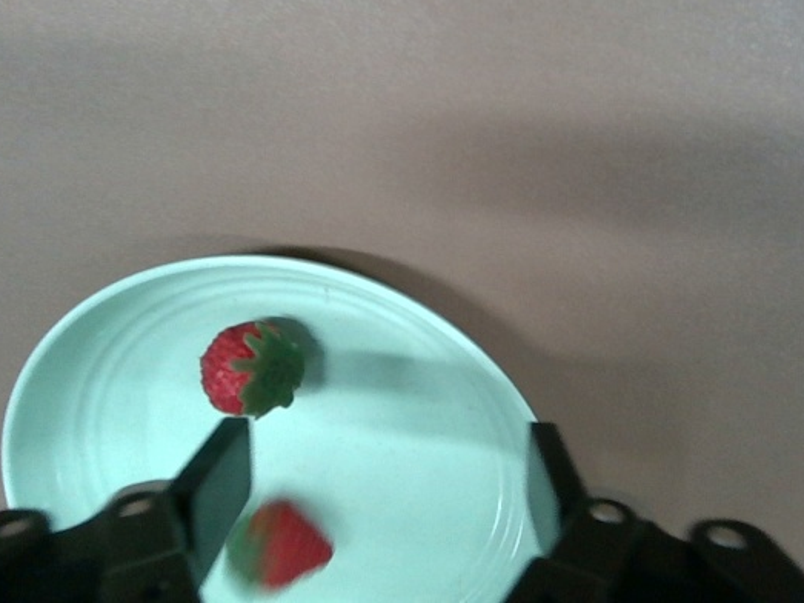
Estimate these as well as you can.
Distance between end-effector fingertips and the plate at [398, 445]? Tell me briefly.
The gap from the gripper tips to the plate at [398, 445] is around 0.054 m.
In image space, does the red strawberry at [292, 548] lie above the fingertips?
No.
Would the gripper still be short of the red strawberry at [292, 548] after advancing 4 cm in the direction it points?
Yes
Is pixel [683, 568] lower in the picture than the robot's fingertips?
Yes.
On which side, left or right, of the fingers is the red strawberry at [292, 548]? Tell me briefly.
To center on the red strawberry at [292, 548], the arm must translate left.
